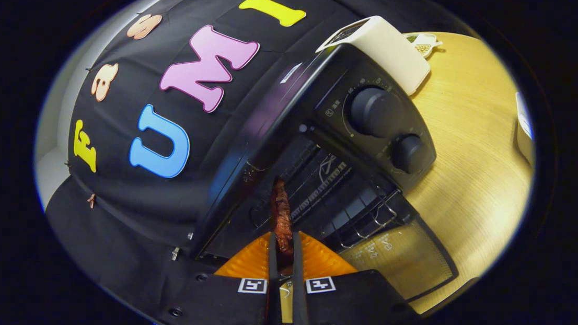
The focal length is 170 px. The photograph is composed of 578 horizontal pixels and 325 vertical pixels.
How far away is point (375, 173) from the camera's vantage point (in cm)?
13.3

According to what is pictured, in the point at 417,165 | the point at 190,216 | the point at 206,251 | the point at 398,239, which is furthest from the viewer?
the point at 190,216

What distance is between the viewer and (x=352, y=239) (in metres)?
0.18

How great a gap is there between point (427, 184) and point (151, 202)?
1.04 m

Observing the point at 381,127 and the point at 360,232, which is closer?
the point at 381,127

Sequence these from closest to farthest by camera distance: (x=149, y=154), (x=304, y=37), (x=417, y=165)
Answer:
(x=417, y=165), (x=304, y=37), (x=149, y=154)

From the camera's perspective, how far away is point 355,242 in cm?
17.3

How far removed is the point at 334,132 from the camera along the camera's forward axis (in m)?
0.11

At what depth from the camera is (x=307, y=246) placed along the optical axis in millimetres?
109

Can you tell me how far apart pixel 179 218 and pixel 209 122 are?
0.60m

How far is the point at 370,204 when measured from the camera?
0.18 meters

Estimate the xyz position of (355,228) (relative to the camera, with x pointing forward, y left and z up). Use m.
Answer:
(0.184, -0.082, -0.092)

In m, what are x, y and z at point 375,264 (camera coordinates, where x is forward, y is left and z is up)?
(0.155, -0.109, -0.145)

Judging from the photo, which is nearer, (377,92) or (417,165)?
(377,92)

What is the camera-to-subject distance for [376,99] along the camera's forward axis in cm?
8.7

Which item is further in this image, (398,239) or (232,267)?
(398,239)

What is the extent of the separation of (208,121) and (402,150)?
645mm

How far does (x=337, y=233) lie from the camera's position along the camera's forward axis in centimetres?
20.4

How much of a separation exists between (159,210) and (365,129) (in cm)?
99.0

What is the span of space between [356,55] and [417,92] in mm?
248

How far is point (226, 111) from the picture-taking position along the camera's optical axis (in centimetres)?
59.0

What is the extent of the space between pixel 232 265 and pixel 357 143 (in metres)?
0.12

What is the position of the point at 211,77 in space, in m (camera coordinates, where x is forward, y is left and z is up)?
(0.520, 0.288, 0.371)
